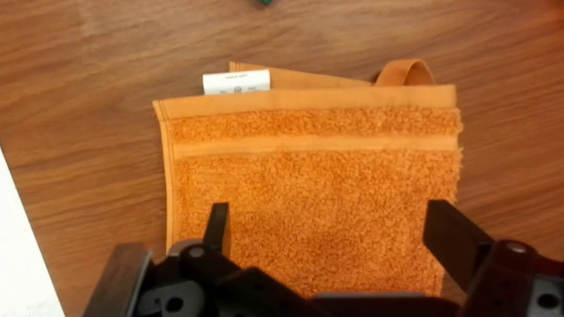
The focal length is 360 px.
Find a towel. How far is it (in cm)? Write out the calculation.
Pixel: (326, 160)
Endpoints: (167, 202), (458, 174)
Size in pixels = √((458 − 167)² + (202 − 174)²) = 292 px
Actual size ≈ 18.3 cm
Depth = focal length × actual size / size in pixels = 360 × 18.3 / 292 = 22.6 cm
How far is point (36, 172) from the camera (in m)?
0.226
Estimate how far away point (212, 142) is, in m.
0.218
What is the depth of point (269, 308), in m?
0.084
